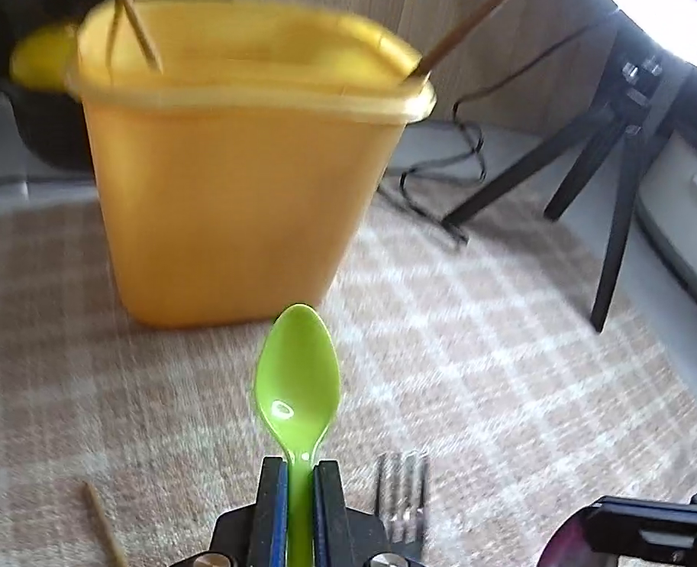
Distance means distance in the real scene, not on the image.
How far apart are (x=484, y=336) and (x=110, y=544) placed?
0.795 ft

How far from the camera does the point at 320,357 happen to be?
13.3 centimetres

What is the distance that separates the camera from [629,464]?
0.256m

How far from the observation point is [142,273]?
0.197m

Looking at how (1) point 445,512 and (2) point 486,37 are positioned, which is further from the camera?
(2) point 486,37

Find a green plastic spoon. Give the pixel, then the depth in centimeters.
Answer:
[299,377], 12.9 centimeters

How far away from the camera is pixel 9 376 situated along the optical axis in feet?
0.596

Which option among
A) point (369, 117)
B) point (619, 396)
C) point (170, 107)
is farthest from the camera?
point (619, 396)

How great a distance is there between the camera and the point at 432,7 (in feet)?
1.422

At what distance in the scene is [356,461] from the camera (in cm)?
20.8

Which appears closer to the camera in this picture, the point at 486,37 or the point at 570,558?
the point at 570,558

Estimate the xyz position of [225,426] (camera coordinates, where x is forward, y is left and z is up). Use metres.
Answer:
(0.202, 0.056, -0.064)

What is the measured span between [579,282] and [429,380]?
0.209m

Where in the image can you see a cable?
[474, 142]

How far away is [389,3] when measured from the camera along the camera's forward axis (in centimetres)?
41.3

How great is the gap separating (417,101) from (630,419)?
0.866ft

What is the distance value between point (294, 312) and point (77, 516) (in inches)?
4.99

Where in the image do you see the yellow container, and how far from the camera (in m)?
(250,178), 0.170 m

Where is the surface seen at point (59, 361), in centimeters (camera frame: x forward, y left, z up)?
(19.6, 14.1, -3.4)

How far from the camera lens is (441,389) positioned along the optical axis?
0.831 ft
